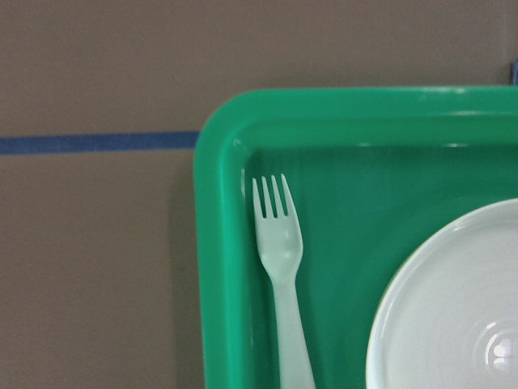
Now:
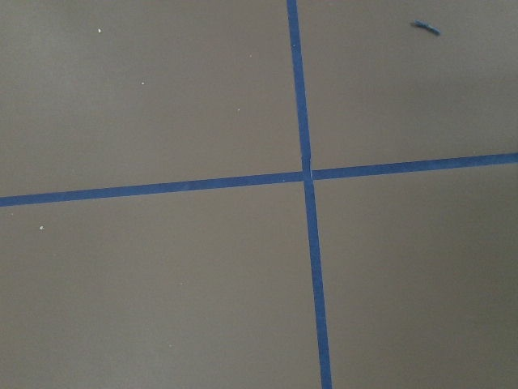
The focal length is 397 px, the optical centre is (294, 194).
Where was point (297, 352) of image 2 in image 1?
out of view
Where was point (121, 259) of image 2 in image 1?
out of view
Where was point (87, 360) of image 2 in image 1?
out of view
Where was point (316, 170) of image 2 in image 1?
out of view
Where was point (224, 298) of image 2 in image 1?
out of view
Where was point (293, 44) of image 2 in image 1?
out of view
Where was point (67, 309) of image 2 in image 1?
out of view
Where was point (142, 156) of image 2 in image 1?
out of view
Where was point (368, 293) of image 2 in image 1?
out of view
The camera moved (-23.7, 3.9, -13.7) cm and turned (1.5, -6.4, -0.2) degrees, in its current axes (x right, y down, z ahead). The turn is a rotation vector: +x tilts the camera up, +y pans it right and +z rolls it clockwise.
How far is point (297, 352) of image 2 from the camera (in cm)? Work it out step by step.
In image 1: out of view, so can't triangulate
Depth by eye ≈ 38.1 cm
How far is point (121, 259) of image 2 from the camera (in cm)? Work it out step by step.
In image 1: out of view, so can't triangulate
Depth by eye ≈ 39.8 cm
